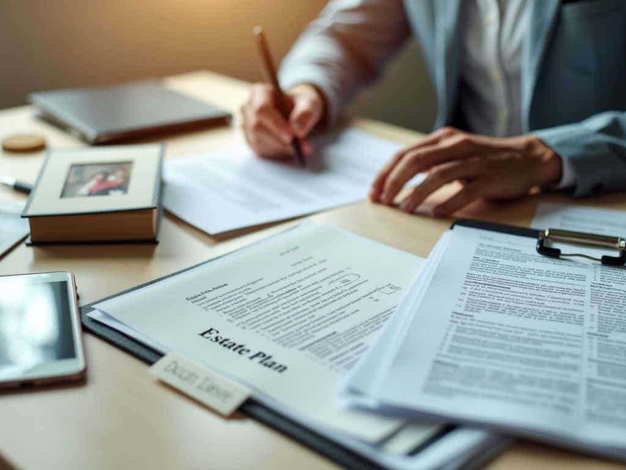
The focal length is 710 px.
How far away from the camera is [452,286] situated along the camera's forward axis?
61 centimetres

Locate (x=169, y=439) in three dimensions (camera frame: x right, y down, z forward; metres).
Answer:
(-0.09, 0.13, 0.44)

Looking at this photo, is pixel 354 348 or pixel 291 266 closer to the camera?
pixel 354 348

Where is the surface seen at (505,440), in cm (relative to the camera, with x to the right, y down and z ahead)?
(12, 13, 44)

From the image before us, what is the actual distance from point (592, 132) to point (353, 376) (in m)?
0.57

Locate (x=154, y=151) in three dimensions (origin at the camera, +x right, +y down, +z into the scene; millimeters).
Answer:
(-193, -102, 854)

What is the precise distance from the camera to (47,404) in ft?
1.52

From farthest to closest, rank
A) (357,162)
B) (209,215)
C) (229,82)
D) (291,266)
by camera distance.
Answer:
(229,82), (357,162), (209,215), (291,266)

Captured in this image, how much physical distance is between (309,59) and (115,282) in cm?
69

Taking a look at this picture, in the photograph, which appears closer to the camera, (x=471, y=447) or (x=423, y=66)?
(x=471, y=447)

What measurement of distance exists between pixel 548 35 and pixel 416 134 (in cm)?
24

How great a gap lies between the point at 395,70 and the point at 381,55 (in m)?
1.04

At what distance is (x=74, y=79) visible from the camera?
5.13 ft

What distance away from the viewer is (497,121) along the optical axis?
129 centimetres

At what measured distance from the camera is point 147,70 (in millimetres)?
1705

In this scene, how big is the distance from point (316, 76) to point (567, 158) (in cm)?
45

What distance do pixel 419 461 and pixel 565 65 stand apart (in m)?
0.86

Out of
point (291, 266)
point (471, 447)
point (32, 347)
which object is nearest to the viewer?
point (471, 447)

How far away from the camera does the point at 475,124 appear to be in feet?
4.41

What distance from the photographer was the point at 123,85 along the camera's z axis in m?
1.25

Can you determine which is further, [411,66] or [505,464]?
[411,66]

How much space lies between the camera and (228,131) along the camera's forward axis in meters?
1.11

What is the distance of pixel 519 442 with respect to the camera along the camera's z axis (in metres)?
0.44
